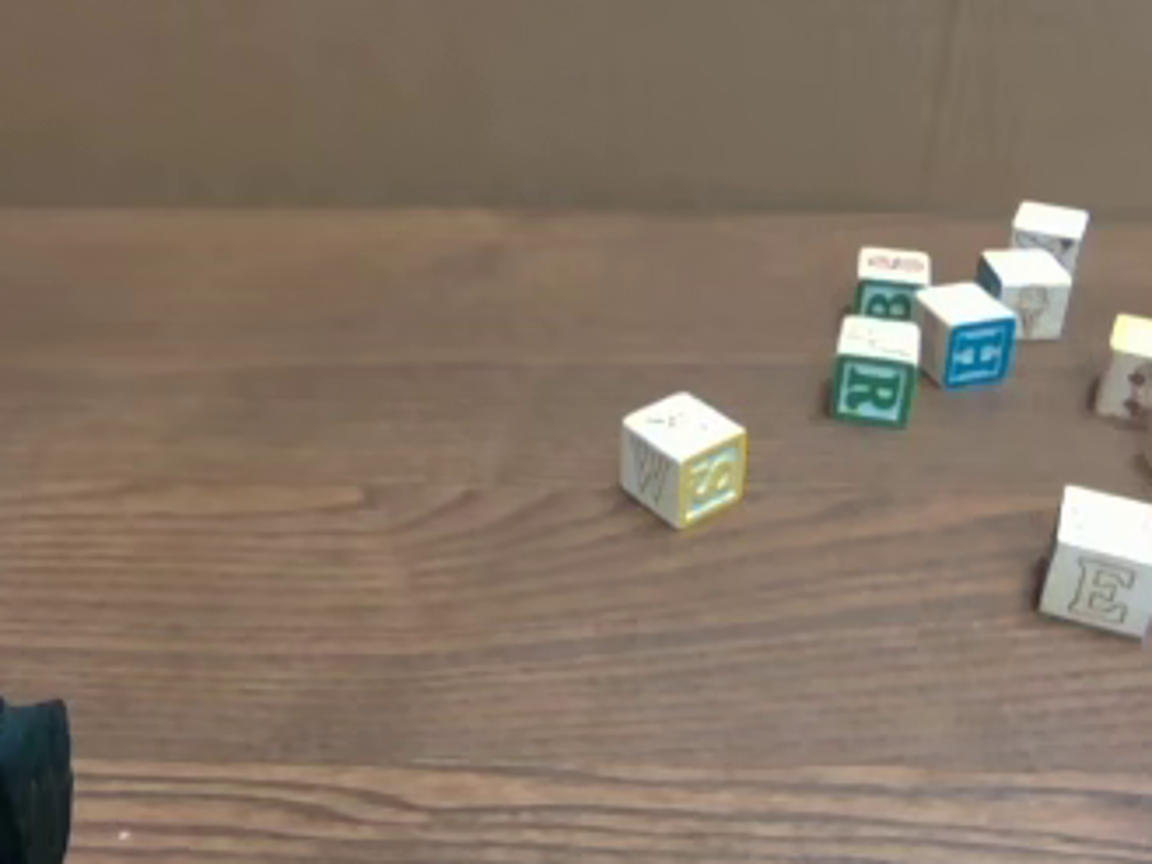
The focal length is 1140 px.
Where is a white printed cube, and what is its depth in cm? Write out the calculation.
Pixel: (677, 438)
Edges: (627, 417), (737, 499)
Size in pixels = √((737 − 627)² + (499 − 417)²) = 137 px
Real size ≈ 4.8 cm
Depth = focal length × real size ÷ size in pixels = 1140 × 4.8 ÷ 137 = 39.9 cm
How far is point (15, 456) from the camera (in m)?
0.425
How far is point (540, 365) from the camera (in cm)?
48.0
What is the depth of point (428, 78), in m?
0.621
